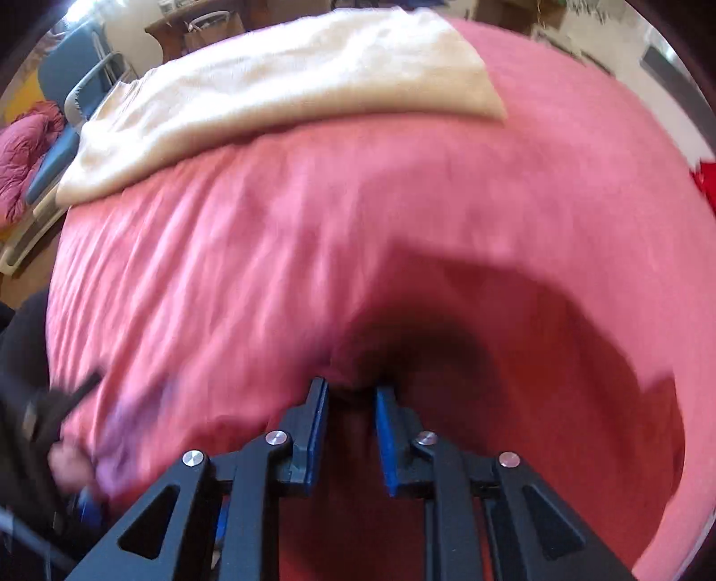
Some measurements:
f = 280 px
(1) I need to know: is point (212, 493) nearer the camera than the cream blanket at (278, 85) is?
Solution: Yes.
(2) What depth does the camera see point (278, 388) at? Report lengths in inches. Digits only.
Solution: 4.6
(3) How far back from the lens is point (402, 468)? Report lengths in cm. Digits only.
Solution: 6.8
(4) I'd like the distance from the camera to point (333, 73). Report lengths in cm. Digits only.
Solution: 15.5
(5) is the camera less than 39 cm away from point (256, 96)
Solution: Yes.
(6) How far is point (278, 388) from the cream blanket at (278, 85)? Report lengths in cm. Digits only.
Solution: 21.9
